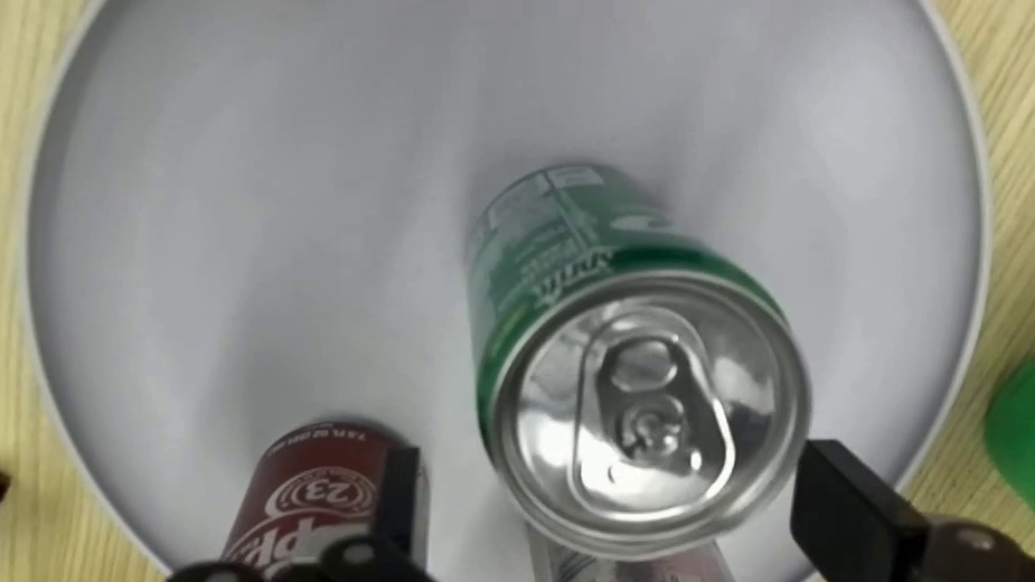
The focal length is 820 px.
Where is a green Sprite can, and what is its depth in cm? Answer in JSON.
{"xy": [642, 378], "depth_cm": 14.3}
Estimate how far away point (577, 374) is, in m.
0.144
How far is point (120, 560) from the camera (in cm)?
28.2
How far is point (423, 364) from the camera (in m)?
0.247
